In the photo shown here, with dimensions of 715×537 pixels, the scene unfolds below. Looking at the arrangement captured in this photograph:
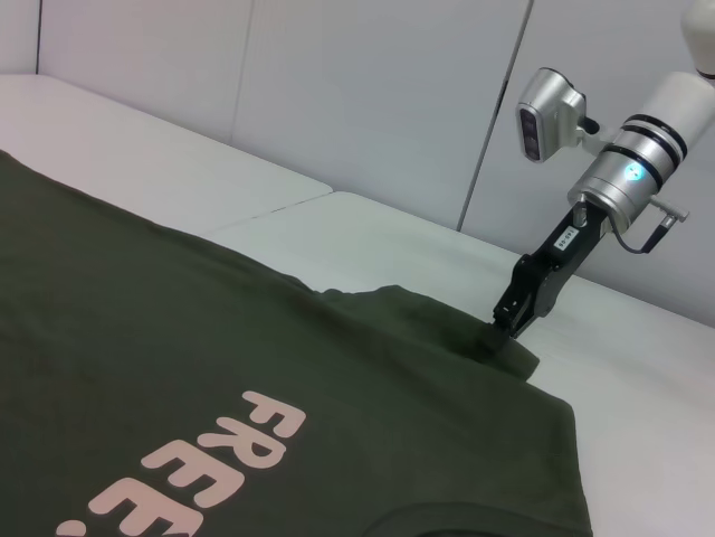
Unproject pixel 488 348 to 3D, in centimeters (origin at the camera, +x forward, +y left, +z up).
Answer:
(58.0, -11.8, -6.4)

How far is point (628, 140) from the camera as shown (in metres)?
0.556

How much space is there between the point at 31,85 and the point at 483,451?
916 mm

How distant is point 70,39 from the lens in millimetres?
1081

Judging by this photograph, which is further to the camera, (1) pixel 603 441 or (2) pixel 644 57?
(2) pixel 644 57

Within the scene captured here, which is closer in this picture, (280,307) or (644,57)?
(280,307)

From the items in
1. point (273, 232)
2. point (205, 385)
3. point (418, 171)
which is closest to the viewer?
point (205, 385)

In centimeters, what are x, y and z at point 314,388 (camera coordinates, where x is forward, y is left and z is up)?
(47.7, 2.5, -8.1)

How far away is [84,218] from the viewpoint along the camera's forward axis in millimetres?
650

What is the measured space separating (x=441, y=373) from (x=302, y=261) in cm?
22.1

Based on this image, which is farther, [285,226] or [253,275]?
[285,226]

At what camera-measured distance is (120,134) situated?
931 millimetres

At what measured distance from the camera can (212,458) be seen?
391 mm

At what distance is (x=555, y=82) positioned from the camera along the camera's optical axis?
1.855 feet

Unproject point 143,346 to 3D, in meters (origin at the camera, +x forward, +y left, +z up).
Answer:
(0.478, 0.144, -0.051)

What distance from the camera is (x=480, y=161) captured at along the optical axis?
2.859 ft

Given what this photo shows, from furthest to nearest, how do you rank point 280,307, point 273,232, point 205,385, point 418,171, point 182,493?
point 418,171
point 273,232
point 280,307
point 205,385
point 182,493

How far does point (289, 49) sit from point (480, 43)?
267mm

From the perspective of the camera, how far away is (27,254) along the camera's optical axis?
22.10 inches

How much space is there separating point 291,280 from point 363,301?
0.070 metres

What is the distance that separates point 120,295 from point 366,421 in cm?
22.1

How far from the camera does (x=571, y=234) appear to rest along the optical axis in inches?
21.79

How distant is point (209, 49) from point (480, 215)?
1.513 feet
